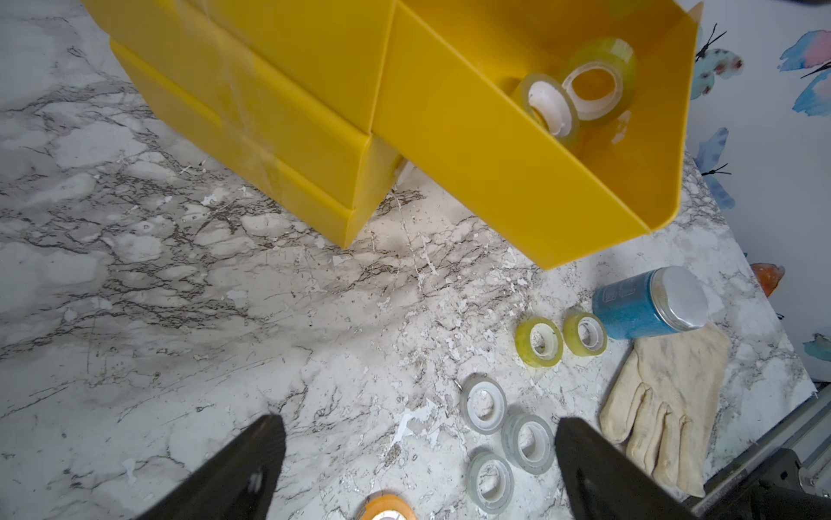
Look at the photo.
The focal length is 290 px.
Query: I'd like to know the width of the yellow-green tape roll at pixel (538, 331). Measure in m. Format: JSON
Result: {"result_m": 0.052}
Query: Say the depth of the blue tin. Measure in m. Format: JSON
Result: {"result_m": 0.292}
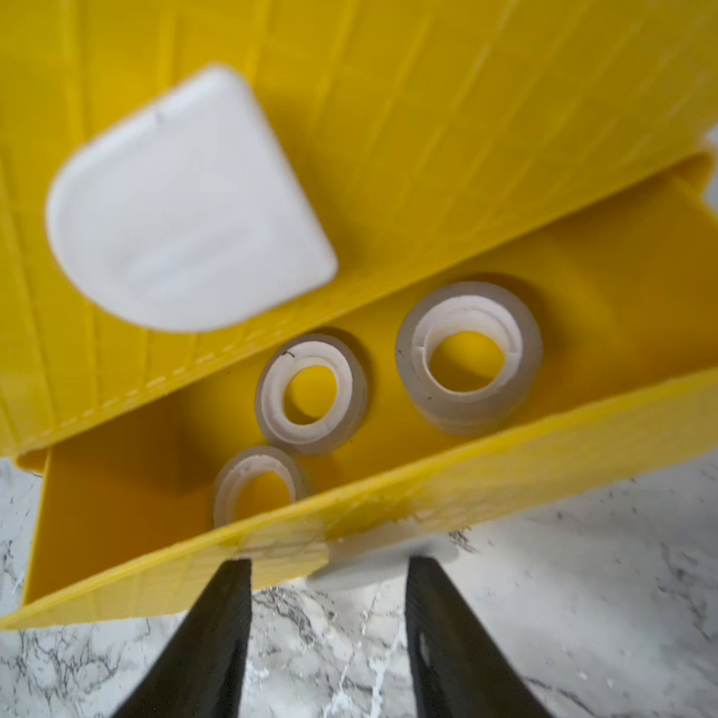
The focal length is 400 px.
Query: I'd like to know the width of the white plastic tab handle at pixel (184, 230). Measure in m. Format: JSON
Result: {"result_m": 0.036}
Query: Say the depth of the white plastic tab handle at pixel (184, 230). Measure in m. Format: JSON
Result: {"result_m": 0.058}
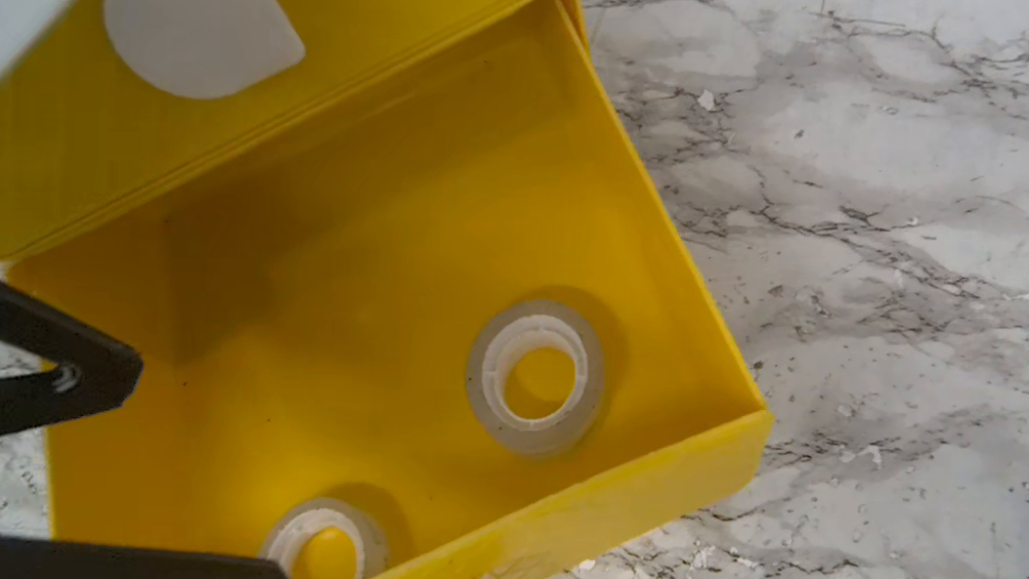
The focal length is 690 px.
Query: I'd like to know the width of the tape at pixel (534, 327). Measure in m. Format: JSON
Result: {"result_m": 0.044}
Query: Say the depth of the tape at pixel (534, 327). Measure in m. Format: JSON
Result: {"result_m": 0.227}
